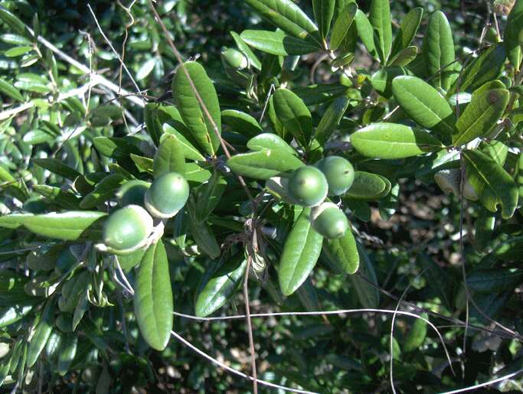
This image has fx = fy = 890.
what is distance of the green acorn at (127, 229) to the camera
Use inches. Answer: 10.6
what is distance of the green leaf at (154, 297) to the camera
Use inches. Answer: 11.4
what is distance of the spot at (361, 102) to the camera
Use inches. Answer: 15.1
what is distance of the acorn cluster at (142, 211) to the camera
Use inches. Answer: 11.0
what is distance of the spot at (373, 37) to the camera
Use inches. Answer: 14.9
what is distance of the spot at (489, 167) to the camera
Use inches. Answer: 12.3
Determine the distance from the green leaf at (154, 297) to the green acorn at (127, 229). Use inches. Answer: 1.3
